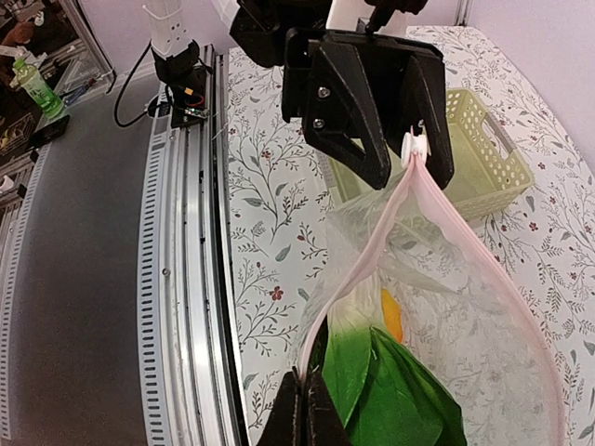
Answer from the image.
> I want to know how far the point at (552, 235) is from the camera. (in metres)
0.399 metres
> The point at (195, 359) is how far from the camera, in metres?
0.376 metres
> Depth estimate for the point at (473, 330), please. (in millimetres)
356 millimetres
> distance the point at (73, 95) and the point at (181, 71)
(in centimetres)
49.6 centimetres
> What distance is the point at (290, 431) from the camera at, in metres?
0.062 metres
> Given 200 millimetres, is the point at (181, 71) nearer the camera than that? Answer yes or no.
no
